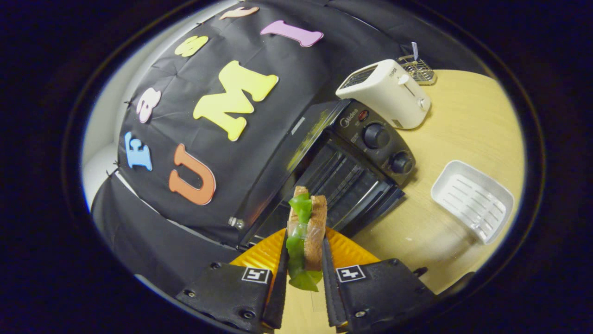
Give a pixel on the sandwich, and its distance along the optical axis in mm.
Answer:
[305, 232], 115 mm

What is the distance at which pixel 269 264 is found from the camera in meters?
0.076

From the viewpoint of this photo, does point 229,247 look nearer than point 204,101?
No

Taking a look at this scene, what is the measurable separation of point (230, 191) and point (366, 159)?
2.106 ft

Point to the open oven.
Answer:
(343,171)

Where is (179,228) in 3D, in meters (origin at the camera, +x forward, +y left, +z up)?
(0.637, 0.740, -0.412)

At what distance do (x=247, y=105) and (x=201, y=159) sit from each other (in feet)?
1.152

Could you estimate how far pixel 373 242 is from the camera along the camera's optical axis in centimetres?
21.6

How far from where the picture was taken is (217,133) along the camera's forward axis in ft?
1.857

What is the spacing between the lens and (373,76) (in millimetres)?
214

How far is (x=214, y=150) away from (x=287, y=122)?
1.149 ft

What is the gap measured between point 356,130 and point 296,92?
0.469 meters

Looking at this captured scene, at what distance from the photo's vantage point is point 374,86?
0.698ft

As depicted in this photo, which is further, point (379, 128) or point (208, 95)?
point (208, 95)

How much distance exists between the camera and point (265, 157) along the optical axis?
2.014 feet

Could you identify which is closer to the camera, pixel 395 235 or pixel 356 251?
pixel 356 251

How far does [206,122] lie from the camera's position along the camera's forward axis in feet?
1.787

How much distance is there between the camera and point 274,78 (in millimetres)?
491

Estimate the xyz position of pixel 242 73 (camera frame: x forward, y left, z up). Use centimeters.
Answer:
(47.1, 23.9, 46.4)
